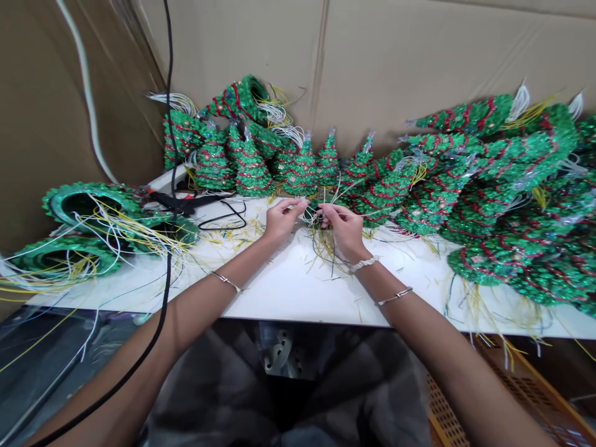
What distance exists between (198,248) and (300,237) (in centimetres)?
20.3

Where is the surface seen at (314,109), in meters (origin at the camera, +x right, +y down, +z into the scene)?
(0.041, -0.377, 0.487)

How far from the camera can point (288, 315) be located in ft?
0.964

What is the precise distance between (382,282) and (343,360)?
14.23 inches

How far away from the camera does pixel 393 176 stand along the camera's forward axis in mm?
372

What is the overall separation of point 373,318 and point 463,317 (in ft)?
0.493

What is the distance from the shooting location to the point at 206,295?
260mm

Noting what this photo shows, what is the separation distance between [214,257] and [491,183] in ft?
2.116

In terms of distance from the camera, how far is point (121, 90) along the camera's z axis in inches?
14.60

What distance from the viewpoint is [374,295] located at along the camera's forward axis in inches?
11.82

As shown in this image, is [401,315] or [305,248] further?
[305,248]

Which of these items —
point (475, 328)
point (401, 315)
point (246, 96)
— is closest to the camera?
point (401, 315)

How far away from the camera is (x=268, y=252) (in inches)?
13.12

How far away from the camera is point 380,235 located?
444mm

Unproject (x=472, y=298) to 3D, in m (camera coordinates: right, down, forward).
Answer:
(0.307, 0.176, 0.328)

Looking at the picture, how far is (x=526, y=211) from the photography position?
43.3 centimetres

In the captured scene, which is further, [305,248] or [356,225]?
[305,248]

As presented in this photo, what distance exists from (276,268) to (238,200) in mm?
266

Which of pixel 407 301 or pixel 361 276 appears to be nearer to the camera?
pixel 407 301

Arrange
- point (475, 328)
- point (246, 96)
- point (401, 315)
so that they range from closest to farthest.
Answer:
point (401, 315), point (475, 328), point (246, 96)

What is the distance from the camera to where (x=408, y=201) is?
1.735 feet

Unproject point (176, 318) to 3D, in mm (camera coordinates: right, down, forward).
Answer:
(-144, 151, 237)

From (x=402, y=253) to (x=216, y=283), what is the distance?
35.9 centimetres
